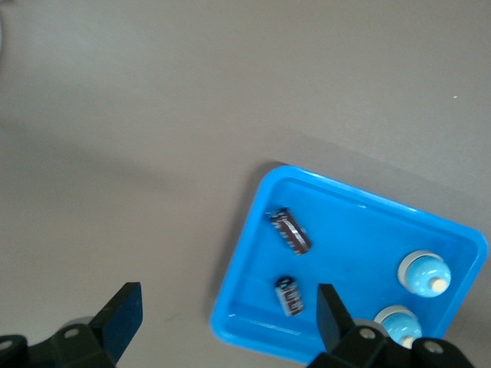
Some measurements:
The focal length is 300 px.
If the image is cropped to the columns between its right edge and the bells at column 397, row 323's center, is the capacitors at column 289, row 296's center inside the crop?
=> no
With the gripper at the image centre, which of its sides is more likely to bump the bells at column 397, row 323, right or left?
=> right
